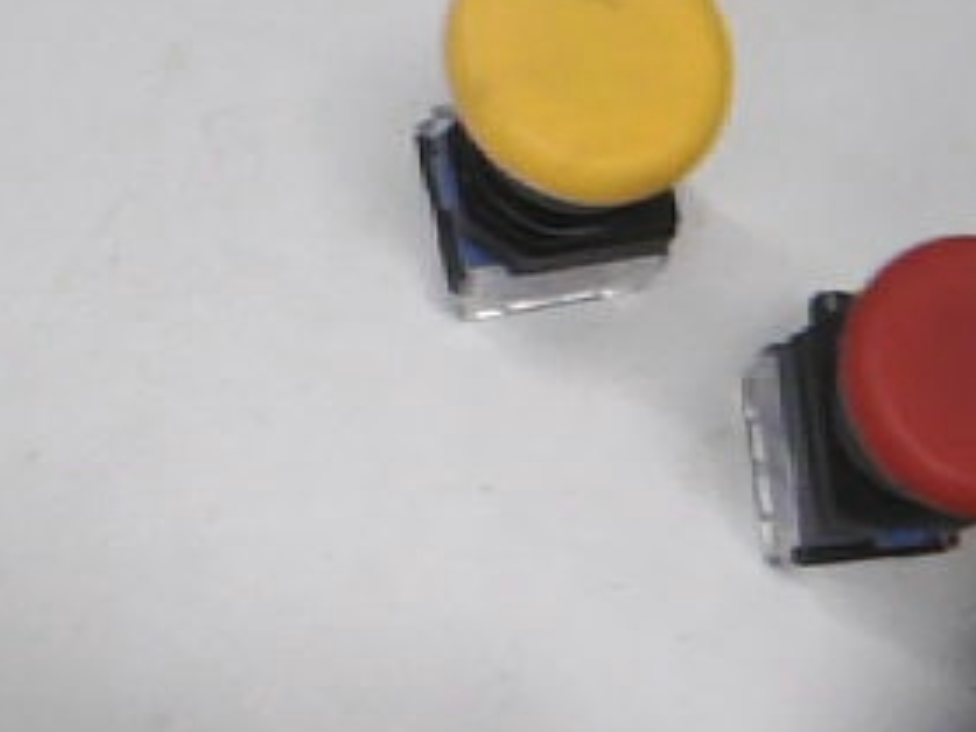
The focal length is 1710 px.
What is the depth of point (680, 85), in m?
0.228
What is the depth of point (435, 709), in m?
0.283
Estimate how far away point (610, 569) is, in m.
0.292
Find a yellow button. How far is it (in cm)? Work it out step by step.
Location: (589, 50)
Edges: (449, 61), (729, 61)
Size in the image = 729 - 449 = 280 px
Physical size: about 3.7 cm
Distance from the camera = focal length * physical size / size in the image = 1710 * 3.7 / 280 = 22.6 cm
